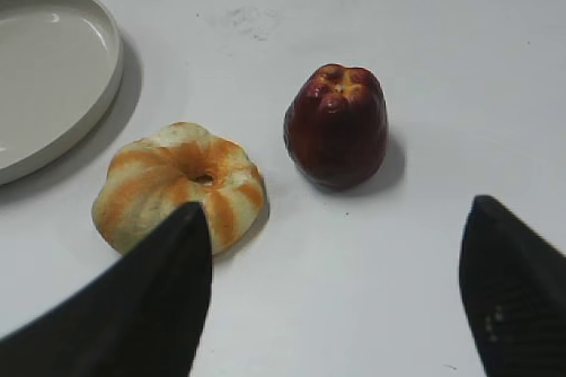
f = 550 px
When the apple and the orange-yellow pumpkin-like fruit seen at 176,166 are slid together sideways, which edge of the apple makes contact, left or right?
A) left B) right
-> A) left
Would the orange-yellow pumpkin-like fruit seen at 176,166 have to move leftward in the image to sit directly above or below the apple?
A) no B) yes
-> A) no
